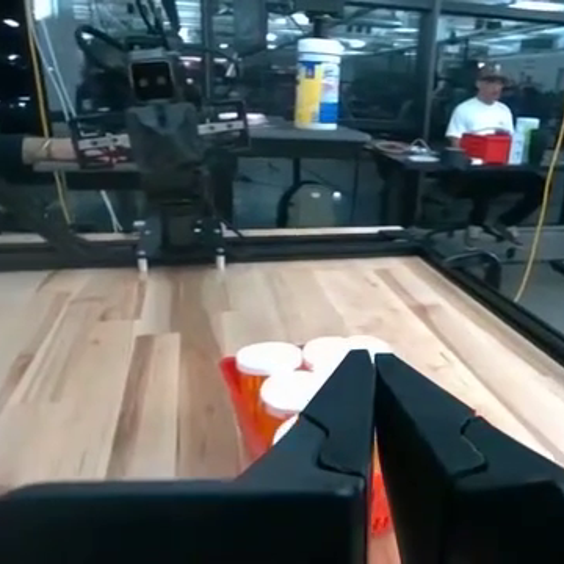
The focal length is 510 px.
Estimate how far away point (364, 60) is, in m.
3.514
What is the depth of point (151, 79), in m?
0.534
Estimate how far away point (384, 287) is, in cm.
68.3
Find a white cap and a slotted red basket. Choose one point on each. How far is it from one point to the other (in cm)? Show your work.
White cap: at (263, 359), depth ≈ 34.7 cm
Slotted red basket: at (238, 404), depth ≈ 33.3 cm
Difference in the image plane ≈ 3.2 cm
Depth difference = 34.7 − 33.3 = 1.4 cm
Distance = √(difference in the image plane² + depth difference²) = √(3.2² + 1.4²) = 3.5 cm
